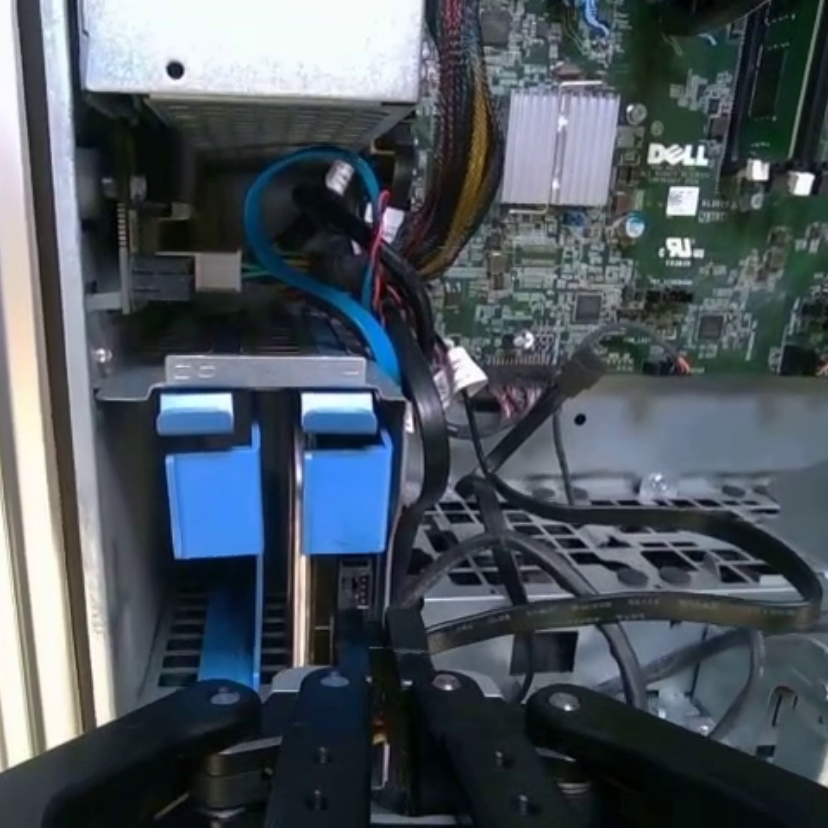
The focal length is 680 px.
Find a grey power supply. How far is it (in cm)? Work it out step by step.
Pixel: (254, 50)
Endpoints: (81, 75), (418, 75)
Apparent size = 418 - 81 = 337 px
True size ~ 6.2 cm
Depth = focal length * true size / apparent size = 680 * 6.2 / 337 = 12.5 cm
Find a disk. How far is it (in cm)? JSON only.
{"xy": [345, 494], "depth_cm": 15.8}
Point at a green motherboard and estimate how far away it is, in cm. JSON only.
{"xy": [590, 223], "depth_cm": 28.1}
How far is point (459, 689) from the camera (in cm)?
11.1
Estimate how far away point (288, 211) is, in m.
0.219
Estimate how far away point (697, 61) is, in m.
0.265
